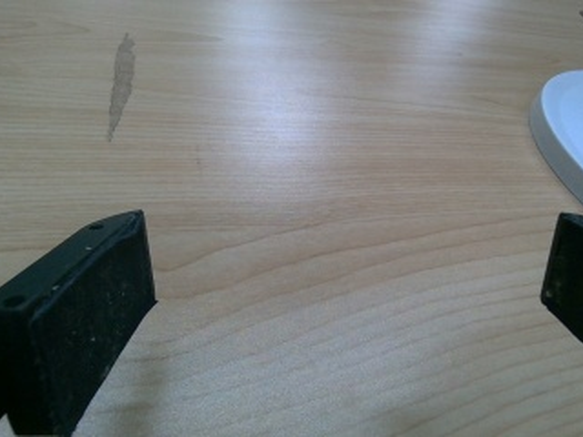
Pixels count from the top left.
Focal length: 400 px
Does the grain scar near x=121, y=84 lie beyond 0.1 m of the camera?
yes
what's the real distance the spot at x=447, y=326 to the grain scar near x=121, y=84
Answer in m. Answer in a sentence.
The real-world distance between the spot at x=447, y=326 and the grain scar near x=121, y=84 is approximately 0.18 m.
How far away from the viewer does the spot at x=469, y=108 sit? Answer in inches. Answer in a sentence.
The estimated depth of the spot at x=469, y=108 from the camera is 9 in.
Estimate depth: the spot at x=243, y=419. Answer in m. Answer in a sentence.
The spot at x=243, y=419 appears at a camera distance of 0.11 m.
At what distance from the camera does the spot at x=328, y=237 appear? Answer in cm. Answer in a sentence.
The spot at x=328, y=237 sits 15 cm from the camera.
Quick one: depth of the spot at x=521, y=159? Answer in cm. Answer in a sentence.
The depth of the spot at x=521, y=159 is 21 cm.
